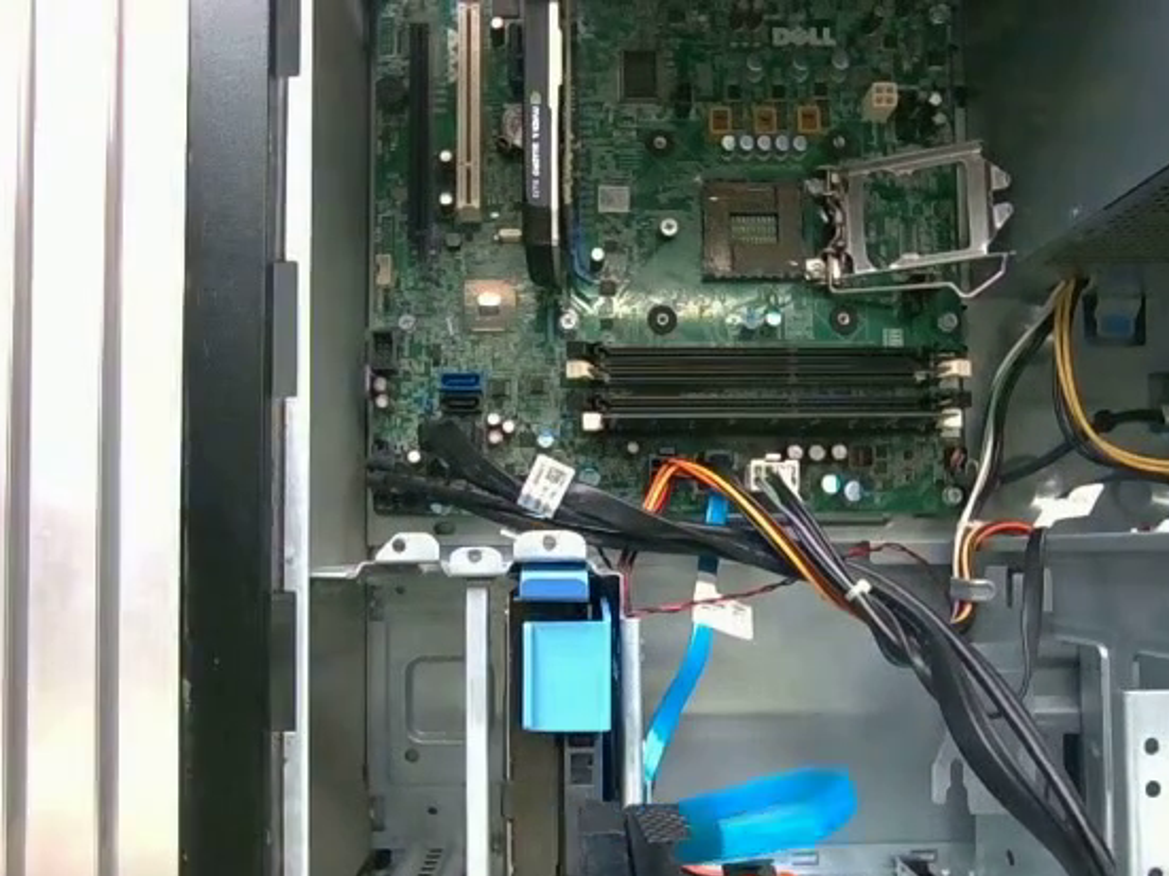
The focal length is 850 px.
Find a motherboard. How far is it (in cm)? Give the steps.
Location: (612, 291)
Edges: (374, 258), (902, 258)
Size in pixels = 902 - 374 = 528 px
Actual size ≈ 21.6 cm
Depth = focal length × actual size / size in pixels = 850 × 21.6 / 528 = 34.8 cm
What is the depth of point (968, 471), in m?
0.342
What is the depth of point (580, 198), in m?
0.348
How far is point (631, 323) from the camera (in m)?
0.346
